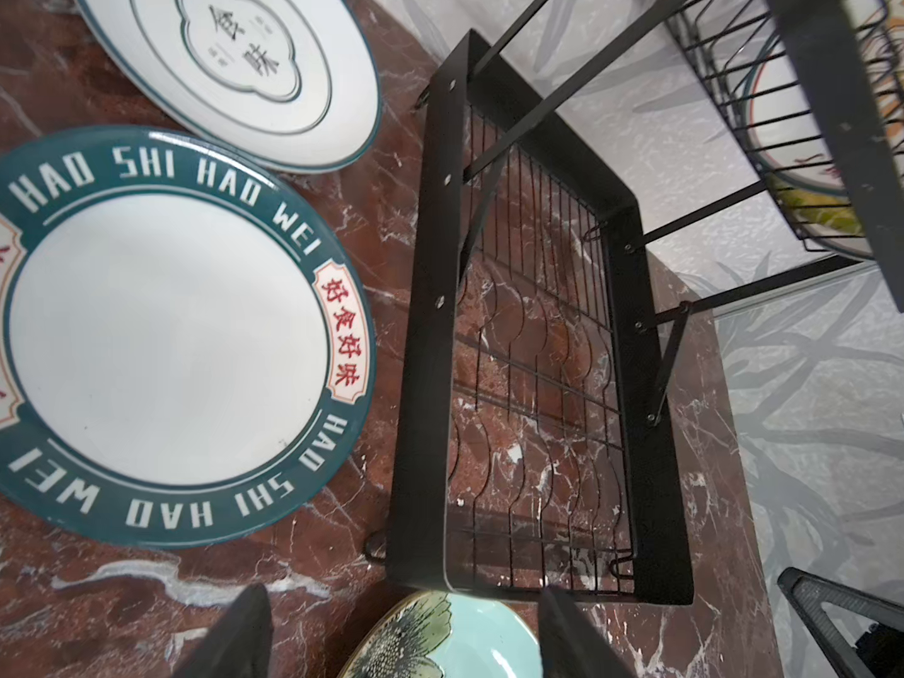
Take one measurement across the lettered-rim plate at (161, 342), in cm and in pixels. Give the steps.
True span ~ 19.3 cm
Opposite edges: (75, 532), (208, 143)
Span in pixels = sqrt((208 - 75)**2 + (532 - 143)**2) = 411 px
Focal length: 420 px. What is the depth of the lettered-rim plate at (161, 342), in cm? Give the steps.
Depth = focal length * true span / span in pixels = 420 * 19.3 / 411 = 19.7 cm
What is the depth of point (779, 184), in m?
0.285
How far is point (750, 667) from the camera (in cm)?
53.5
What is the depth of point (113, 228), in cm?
21.0
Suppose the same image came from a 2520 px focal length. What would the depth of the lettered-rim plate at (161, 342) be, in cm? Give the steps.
Depth = focal length * true span / span in pixels = 2520 * 19.3 / 411 = 118.3 cm
